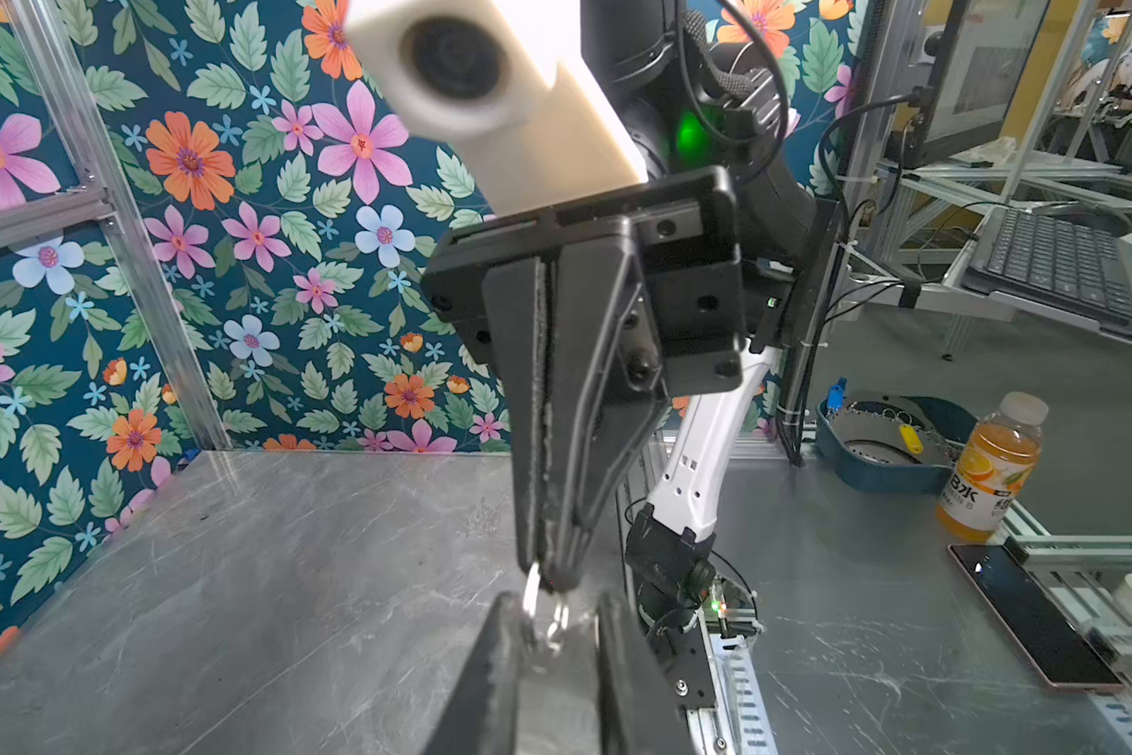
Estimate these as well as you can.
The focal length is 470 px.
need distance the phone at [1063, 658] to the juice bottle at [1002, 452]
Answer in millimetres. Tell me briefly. The real-world distance between the phone at [1063, 658] and the juice bottle at [1002, 452] is approximately 206mm.
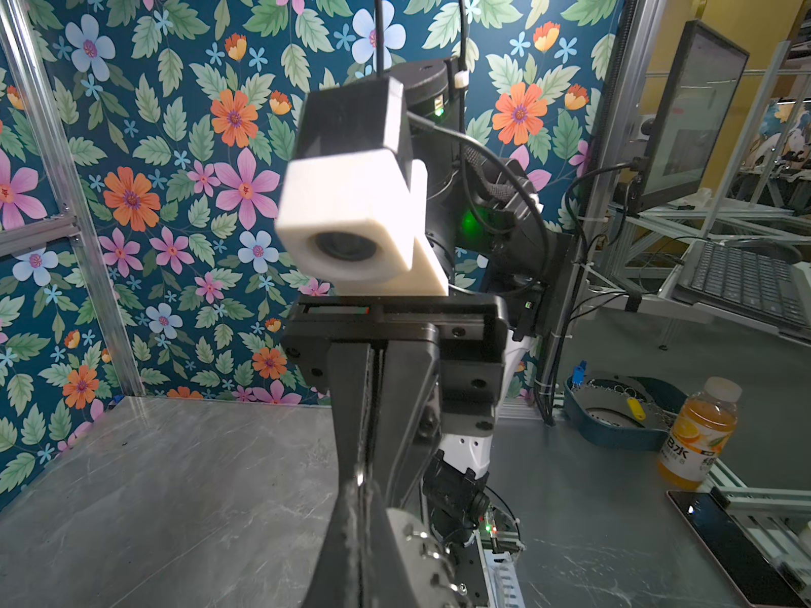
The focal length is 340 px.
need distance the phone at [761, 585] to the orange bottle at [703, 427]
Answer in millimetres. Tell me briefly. The real-world distance between the phone at [761, 585] and the orange bottle at [703, 427] is approximately 199mm.
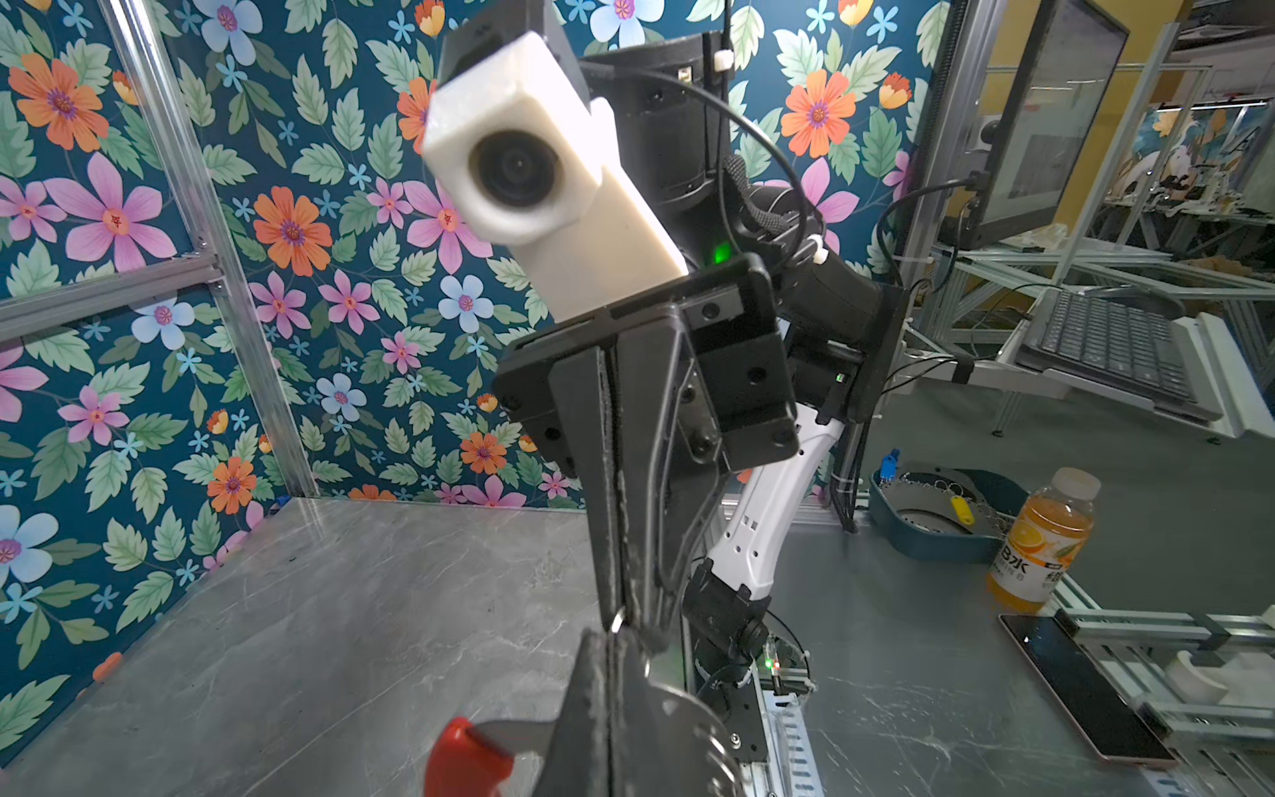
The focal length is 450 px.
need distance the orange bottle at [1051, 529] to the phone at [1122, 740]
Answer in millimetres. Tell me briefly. The real-world distance between the orange bottle at [1051, 529] and the phone at [1122, 740] is approximately 208mm.
